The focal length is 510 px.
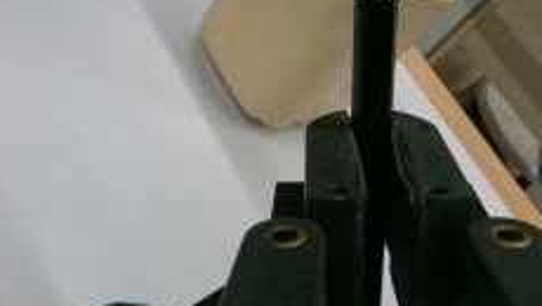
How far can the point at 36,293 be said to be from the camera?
0.579ft

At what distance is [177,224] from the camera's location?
0.719ft

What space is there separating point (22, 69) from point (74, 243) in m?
0.081

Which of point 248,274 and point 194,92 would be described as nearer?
point 248,274

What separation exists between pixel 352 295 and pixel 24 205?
0.486 ft

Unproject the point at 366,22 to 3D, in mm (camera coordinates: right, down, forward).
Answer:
(17, -24, 90)

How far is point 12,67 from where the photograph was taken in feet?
0.724

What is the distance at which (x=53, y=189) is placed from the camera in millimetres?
199

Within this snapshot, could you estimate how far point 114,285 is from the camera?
19.1cm

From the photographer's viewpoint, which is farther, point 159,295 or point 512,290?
point 159,295

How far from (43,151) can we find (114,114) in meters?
0.037

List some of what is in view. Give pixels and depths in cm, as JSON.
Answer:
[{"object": "black stick", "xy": [373, 64], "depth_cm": 9.2}, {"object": "cup", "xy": [298, 8], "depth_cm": 23.2}]

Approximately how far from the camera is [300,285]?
0.200ft

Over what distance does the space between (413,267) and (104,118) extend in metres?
0.182

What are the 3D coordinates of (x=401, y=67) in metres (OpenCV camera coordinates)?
(0.112, -0.073, 0.425)

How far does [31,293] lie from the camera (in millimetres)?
176

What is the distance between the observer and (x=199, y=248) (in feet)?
0.716

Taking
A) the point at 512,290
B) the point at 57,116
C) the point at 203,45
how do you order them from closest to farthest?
1. the point at 512,290
2. the point at 57,116
3. the point at 203,45
